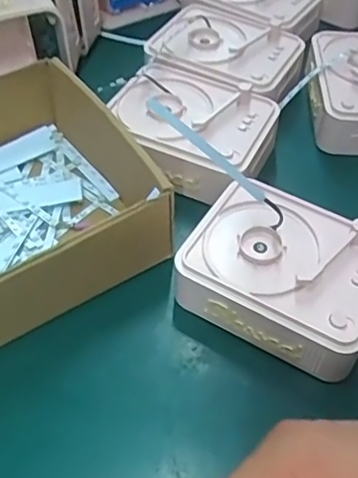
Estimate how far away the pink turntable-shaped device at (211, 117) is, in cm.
44.4
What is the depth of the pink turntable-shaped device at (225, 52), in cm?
51.3
